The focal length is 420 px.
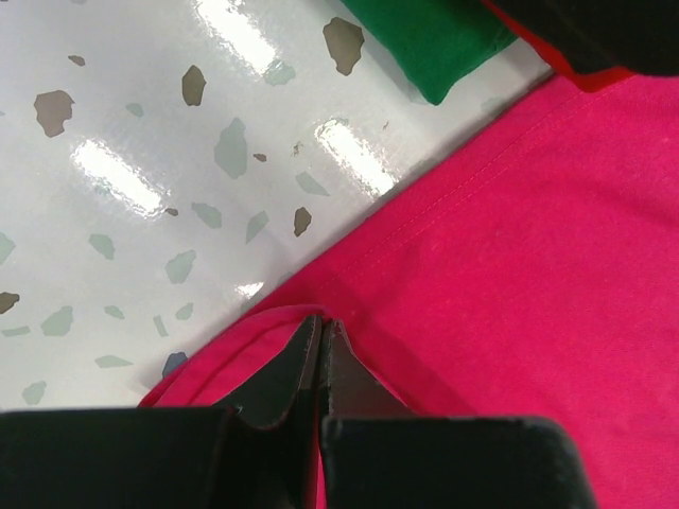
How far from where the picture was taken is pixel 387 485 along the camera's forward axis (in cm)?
3.0

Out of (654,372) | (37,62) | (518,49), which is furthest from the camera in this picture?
(654,372)

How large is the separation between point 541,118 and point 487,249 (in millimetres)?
61

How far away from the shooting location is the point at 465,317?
0.203 meters

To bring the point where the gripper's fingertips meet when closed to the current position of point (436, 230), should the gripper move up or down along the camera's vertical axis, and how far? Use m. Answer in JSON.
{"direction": "up", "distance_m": 0.037}

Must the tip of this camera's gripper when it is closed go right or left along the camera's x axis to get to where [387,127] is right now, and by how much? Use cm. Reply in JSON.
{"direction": "right", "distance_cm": 2.5}

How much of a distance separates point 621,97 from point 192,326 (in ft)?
0.699

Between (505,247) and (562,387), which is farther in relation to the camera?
(562,387)

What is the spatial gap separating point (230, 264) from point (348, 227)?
0.174 feet

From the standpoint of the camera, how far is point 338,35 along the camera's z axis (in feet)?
0.505

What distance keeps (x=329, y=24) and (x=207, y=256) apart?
0.103m

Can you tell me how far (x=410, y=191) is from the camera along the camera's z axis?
176 mm

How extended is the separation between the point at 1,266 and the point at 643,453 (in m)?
0.356

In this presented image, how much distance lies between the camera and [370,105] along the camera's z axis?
6.46 inches

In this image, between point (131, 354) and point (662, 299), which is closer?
point (131, 354)

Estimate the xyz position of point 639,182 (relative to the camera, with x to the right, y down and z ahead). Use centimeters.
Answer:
(13.8, -3.5, 19.3)

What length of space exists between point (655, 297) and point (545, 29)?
0.181 meters

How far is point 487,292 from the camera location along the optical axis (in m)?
0.200

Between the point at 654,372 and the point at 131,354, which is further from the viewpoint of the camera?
the point at 654,372

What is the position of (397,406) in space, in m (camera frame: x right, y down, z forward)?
(0.010, 0.028, 0.078)

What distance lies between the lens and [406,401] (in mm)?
215

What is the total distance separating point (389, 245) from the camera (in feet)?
0.602

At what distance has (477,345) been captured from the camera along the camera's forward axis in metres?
0.210

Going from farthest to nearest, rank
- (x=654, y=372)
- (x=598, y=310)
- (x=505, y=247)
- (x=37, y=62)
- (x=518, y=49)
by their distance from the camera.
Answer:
(x=654, y=372), (x=598, y=310), (x=505, y=247), (x=518, y=49), (x=37, y=62)

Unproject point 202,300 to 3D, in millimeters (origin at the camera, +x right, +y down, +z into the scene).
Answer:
(-63, 19, 180)

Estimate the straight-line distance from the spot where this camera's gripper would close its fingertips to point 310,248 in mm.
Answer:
43

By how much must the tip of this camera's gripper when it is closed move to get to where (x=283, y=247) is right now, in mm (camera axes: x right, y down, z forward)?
(-19, -29, 30)
